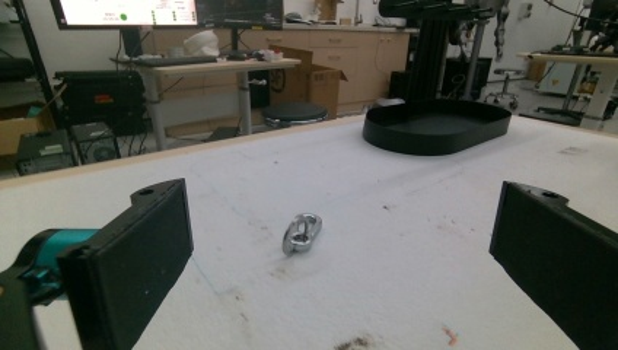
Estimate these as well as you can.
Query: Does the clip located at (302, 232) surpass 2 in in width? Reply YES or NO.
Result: NO
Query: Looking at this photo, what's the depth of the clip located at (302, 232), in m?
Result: That's 0.251 m.
